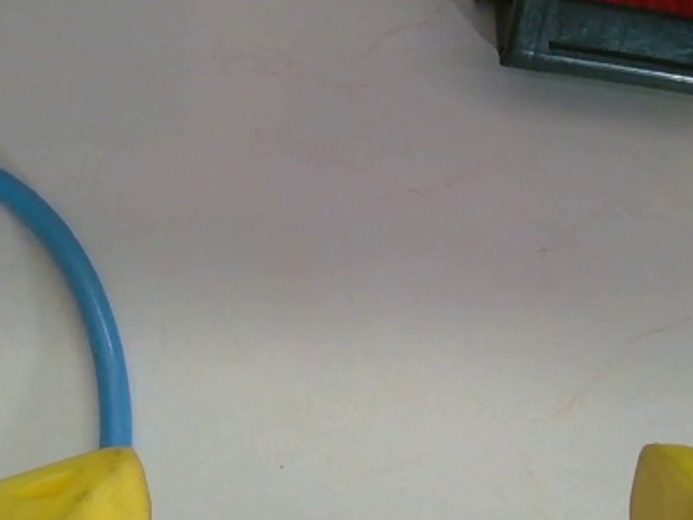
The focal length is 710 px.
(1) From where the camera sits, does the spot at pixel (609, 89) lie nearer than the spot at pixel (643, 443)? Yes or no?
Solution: no
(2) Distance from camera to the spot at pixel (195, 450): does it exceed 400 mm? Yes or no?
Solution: no
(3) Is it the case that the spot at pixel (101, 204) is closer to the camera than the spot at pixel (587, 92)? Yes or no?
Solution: yes
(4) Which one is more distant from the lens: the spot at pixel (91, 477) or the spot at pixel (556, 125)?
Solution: the spot at pixel (556, 125)
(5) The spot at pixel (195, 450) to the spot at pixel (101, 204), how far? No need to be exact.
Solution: 85 mm
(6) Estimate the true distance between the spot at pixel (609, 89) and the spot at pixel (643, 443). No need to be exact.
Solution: 147 mm
